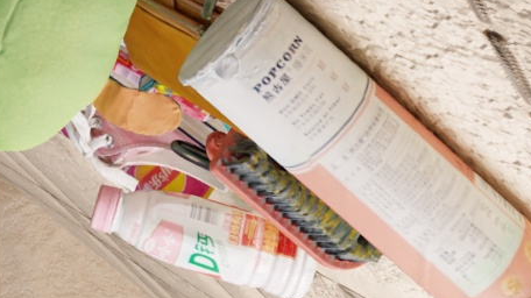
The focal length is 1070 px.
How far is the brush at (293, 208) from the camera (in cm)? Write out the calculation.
Edge pixels: (209, 134), (362, 265)
Real span across the view: about 14.3 cm
Span in pixels = sqrt((362 - 209)^2 + (265 - 134)^2) = 201 px
Depth = focal length * real span / span in pixels = 1070 * 14.3 / 201 = 76.1 cm
